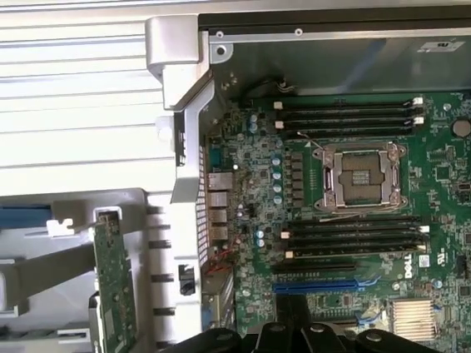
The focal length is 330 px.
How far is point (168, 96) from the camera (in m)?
0.211
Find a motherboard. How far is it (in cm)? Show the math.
Pixel: (348, 201)
Edge pixels: (347, 96), (349, 330)
Span in the image = √((349 - 347)² + (330 - 96)²) = 234 px
Real span ≈ 25.5 cm
Distance = focal length × real span / span in the image = 330 × 25.5 / 234 = 36.0 cm
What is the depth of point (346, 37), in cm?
21.1
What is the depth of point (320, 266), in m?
0.356
